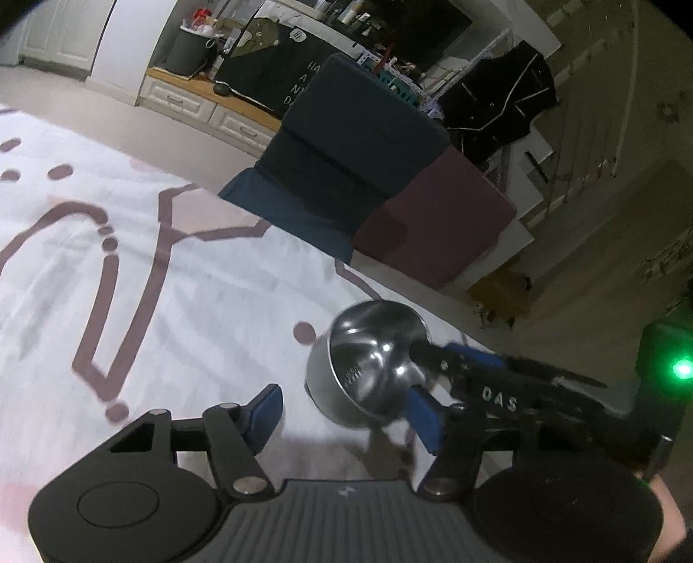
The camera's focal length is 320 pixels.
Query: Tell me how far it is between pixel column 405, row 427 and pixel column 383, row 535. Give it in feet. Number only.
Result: 0.7
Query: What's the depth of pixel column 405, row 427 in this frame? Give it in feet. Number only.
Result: 0.9
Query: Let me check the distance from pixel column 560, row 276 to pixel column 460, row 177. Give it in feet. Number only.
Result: 5.4
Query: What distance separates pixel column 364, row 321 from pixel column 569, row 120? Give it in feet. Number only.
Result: 6.4
